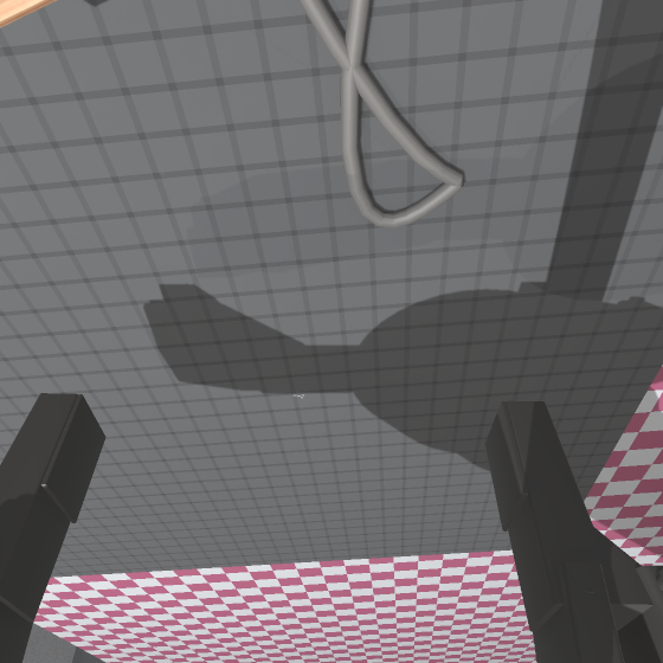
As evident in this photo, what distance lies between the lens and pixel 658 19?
11.8 cm

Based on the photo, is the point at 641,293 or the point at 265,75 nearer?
the point at 265,75

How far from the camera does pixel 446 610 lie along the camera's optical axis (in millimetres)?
444

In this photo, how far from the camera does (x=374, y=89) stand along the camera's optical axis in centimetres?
12.4

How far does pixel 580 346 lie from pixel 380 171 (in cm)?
10.7

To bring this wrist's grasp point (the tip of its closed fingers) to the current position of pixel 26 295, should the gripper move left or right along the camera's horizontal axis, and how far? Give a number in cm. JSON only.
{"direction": "left", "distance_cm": 8.8}

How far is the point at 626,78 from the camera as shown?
0.127 m

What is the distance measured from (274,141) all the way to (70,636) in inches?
19.91

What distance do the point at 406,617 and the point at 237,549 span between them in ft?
0.666

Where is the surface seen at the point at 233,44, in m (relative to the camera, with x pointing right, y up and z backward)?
(-0.022, 0.063, -0.119)

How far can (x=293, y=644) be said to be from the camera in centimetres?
51.3

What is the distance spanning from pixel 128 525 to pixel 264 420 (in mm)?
132

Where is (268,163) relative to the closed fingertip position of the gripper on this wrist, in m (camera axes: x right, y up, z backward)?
(-0.007, 0.065, -0.010)

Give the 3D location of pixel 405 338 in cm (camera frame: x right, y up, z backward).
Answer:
(2.6, -0.2, -19.3)

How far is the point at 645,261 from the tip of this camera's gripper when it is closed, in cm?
12.2

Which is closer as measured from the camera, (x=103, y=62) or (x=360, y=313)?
(x=103, y=62)

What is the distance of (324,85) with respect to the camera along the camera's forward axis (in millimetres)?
127

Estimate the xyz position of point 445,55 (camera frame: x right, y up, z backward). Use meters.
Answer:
(0.026, 0.062, -0.122)

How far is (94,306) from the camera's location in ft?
0.581

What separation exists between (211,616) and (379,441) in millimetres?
292

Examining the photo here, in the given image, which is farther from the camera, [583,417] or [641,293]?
[583,417]

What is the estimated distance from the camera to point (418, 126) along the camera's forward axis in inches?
5.30

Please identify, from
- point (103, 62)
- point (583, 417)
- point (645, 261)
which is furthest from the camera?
point (583, 417)

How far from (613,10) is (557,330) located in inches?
4.10

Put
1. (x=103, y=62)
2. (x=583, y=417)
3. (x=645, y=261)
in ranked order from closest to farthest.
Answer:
(x=103, y=62), (x=645, y=261), (x=583, y=417)

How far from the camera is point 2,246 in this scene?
0.158m
